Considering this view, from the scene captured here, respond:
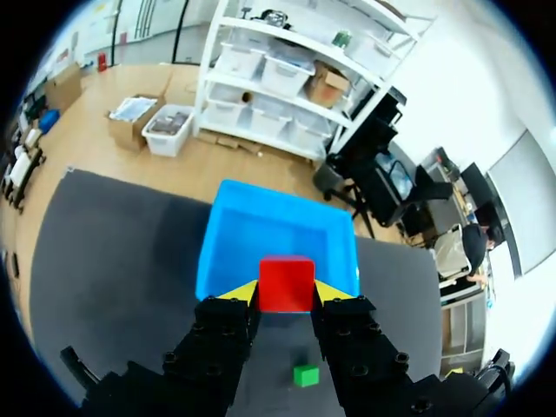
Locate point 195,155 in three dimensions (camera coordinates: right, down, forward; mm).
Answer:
(-677, -422, 1204)

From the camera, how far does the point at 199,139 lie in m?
1.290

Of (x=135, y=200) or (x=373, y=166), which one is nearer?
(x=135, y=200)

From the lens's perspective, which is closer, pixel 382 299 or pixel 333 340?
pixel 333 340

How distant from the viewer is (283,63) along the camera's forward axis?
0.763 metres

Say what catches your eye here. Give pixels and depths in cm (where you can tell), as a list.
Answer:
- green cube (304, 374)
- red cube (286, 284): 10.9 cm
- blue plastic box (276, 228): 32.5 cm

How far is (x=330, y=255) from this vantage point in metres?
0.333

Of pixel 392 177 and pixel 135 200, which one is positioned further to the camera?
pixel 392 177

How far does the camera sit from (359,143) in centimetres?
140.8

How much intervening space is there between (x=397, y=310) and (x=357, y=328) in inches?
16.32

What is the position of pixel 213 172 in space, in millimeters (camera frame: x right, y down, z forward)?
(-511, -282, 1201)

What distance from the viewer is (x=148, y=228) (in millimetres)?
233

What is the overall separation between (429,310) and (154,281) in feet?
2.353

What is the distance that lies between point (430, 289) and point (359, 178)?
0.823 metres

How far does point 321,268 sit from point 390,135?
1468 mm

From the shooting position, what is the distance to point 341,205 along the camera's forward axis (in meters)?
1.511

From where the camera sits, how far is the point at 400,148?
1.728 meters

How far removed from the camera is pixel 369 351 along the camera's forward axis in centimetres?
5.3
